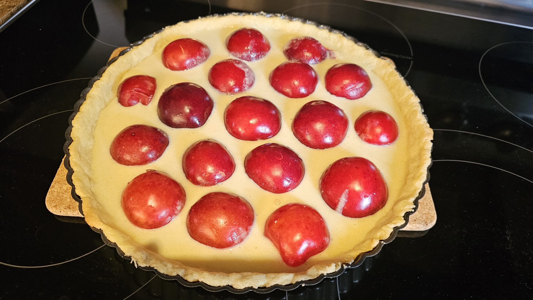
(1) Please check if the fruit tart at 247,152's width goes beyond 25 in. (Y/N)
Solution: N
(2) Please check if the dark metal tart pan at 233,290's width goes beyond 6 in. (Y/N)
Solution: Y
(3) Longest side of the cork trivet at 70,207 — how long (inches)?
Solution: 12.2 in
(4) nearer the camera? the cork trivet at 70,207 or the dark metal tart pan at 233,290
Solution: the dark metal tart pan
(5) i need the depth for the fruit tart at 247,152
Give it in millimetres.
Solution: 353 mm
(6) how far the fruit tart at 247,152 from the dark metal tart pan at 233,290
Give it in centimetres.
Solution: 11.4 cm
